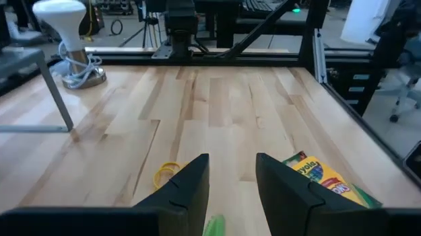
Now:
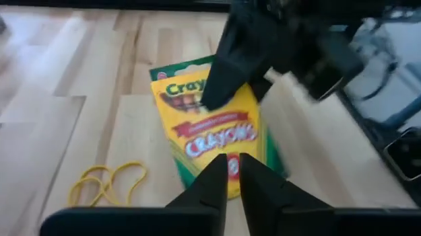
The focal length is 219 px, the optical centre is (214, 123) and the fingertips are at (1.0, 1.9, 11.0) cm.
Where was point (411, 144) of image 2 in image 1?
out of view
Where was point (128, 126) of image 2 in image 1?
[190, 139]
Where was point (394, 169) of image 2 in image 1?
[414, 178]
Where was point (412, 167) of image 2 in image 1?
out of view
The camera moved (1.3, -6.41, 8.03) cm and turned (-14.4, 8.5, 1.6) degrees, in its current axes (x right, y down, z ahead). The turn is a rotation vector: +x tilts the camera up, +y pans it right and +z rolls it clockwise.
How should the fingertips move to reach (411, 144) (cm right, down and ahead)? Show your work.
In image 1: out of view, so can't triangulate
Depth by eye ≈ 22.6 cm
Right of the camera ≈ 20.6 cm
Down from the camera ≈ 2.3 cm
From the fingertips = (right, down, depth) − fingertips = (20.6, 2.3, 22.6) − (1.0, 1.9, 11.0) = (19.6, 0.4, 11.6) cm
Between the fingers? no
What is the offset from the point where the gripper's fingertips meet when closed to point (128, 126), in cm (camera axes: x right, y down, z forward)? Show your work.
In image 1: (190, 139)
Lens distortion: small
With the camera's turn undone = (190, 139) rotated by (14.4, -8.5, -1.6) degrees = (155, 84)
Disparity in y = 84 − 126 = -42 px
Pixels from centre = 84 − 123 = -39 px
Depth = (focal length × move down − pixels from centre × move ahead) / disparity = (219 × (-6.41) − (-39) × 8.03) / (-42) = (-1403.79 − (-313.17)) / (-42) = -1090.62 / (-42) = 26.0 cm
Right of the camera = (x − centre x) × depth / focal length = (128 − 214) × 26.0 / 219 = -10.2 cm
Down from the camera = (y − centre y) × depth / focal length = (126 − 123) × 26.0 / 219 = 0.4 cm
From the fingertips = (right, down, depth) − fingertips = (-10.2, 0.4, 26.0) − (1.0, 1.9, 11.0) = (-11.2, -1.5, 15.0) cm
Between the fingers? no
